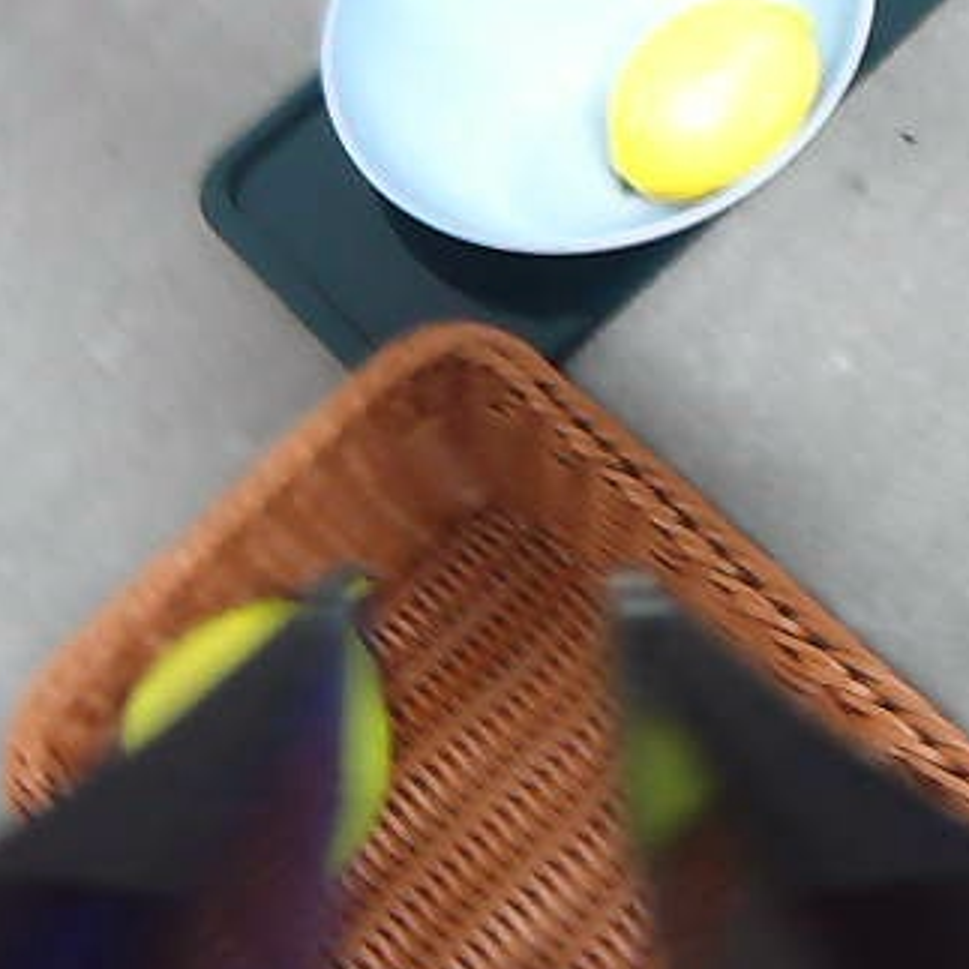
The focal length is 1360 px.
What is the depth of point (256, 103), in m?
0.559
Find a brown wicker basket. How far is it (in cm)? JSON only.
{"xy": [466, 475], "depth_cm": 44.3}
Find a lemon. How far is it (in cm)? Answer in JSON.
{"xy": [718, 85], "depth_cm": 44.1}
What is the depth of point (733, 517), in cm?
43.0
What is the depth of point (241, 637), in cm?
37.3
